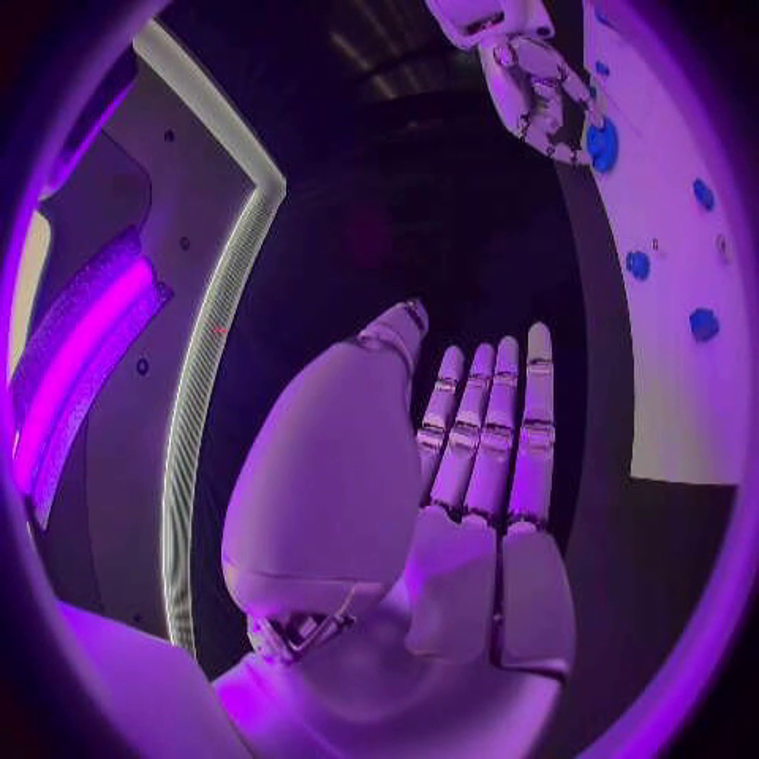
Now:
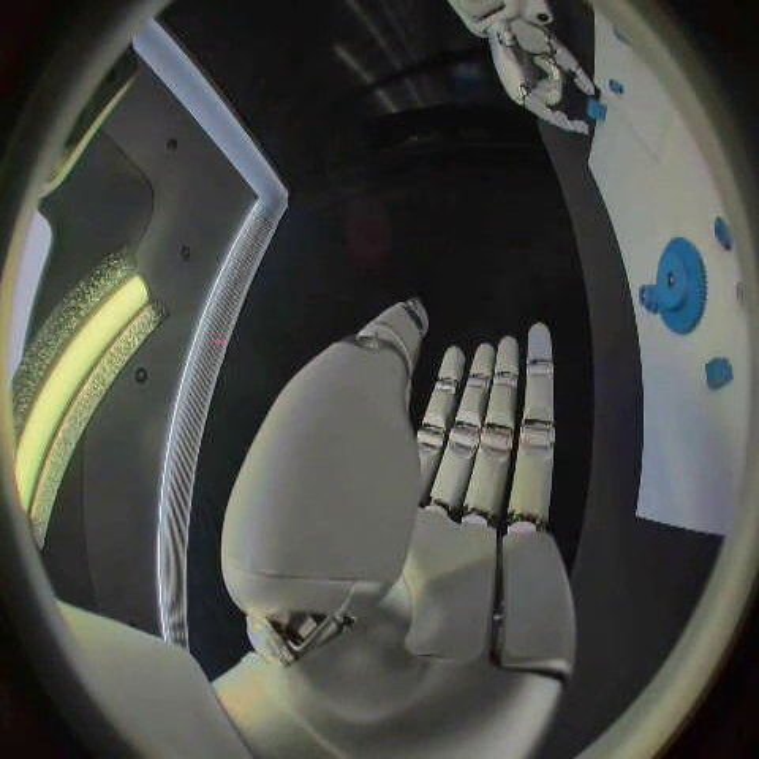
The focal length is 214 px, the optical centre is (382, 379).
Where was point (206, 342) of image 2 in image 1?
[206, 331]
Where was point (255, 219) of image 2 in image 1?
[253, 206]
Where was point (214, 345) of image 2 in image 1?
[214, 334]
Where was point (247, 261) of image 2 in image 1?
[246, 250]
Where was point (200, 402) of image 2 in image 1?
[201, 391]
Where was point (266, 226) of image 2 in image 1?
[265, 215]
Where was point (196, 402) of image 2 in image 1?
[198, 391]
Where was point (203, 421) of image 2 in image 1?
[204, 410]
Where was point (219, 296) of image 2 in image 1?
[218, 285]
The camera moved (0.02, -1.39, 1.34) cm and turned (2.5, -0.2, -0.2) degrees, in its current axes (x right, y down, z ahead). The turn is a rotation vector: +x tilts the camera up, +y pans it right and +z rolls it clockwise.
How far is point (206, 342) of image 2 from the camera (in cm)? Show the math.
In image 1: (206, 331)
Lens distortion: too large to triangulate
Estimated depth ≈ 110.8 cm
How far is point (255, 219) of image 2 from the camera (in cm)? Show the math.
In image 1: (253, 206)
Lens distortion: too large to triangulate
Estimated depth ≈ 133.0 cm
